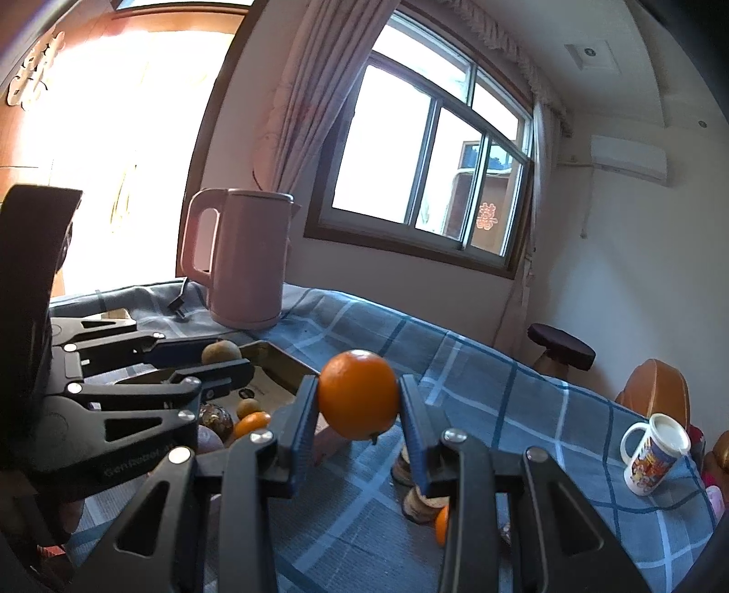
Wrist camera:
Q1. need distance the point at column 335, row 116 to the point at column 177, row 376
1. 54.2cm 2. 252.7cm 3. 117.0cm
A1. 3

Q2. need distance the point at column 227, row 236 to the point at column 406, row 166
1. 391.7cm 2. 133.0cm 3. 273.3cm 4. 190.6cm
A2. 2

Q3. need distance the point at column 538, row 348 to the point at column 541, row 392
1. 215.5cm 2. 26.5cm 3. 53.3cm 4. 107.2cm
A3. 1

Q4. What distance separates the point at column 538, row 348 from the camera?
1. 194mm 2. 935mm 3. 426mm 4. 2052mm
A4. 4

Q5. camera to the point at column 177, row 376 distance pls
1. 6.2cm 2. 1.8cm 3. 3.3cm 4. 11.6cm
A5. 4

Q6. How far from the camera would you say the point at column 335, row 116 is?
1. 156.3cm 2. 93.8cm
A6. 2

